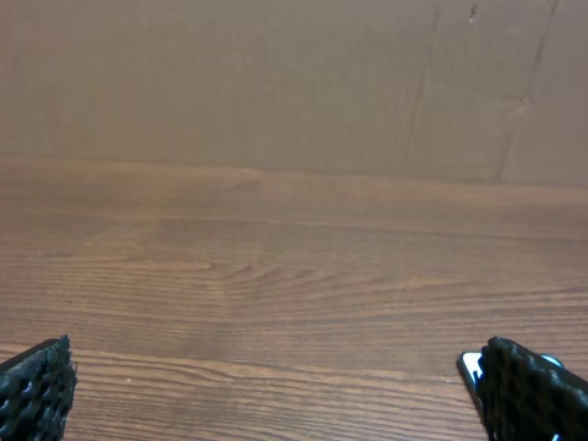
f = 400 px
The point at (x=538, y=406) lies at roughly 8 cm from the camera.
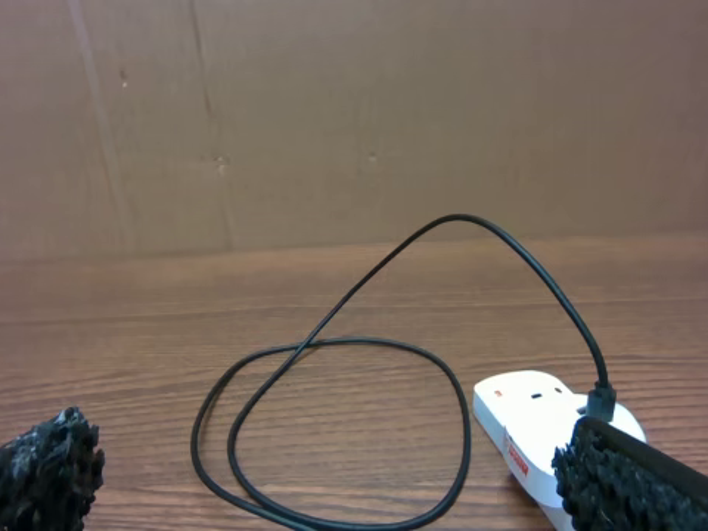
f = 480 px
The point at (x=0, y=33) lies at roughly 54 cm from the camera.
